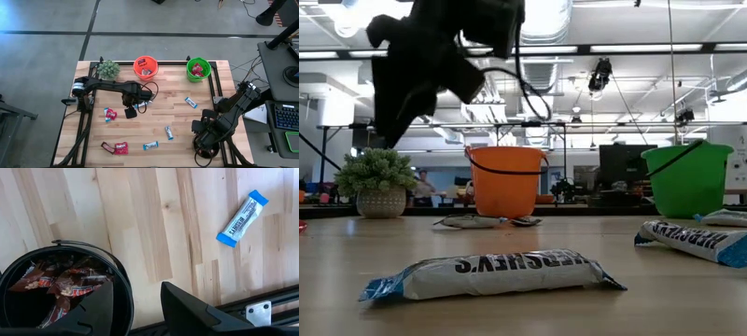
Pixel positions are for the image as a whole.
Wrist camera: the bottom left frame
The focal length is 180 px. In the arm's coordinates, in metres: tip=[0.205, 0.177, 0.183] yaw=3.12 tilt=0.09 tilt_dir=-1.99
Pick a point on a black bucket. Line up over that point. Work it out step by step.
Black bucket: pixel (9, 282)
Where the gripper would land: (127, 240)
Offset right in the picture ≈ -0.130 m
Offset up in the picture ≈ -0.024 m
Picture right, in the arm's axes = (cos(yaw), sin(yaw)) = (cos(3.12), sin(3.12)) = (-1.000, 0.022)
Picture up, in the arm's axes = (-sin(yaw), cos(yaw)) = (-0.022, -1.000)
Move = offset right · picture right + offset up · picture up = -0.130 · (-1.000, 0.022) + (-0.024) · (-0.022, -1.000) = (0.131, 0.021) m
New position = tip + move = (0.205, 0.177) + (0.131, 0.021) = (0.336, 0.198) m
Length of the move = √(0.131² + 0.021²) = 0.133 m
Lined up already (within 0.02 m)? 0.133 ≥ 0.02, so no
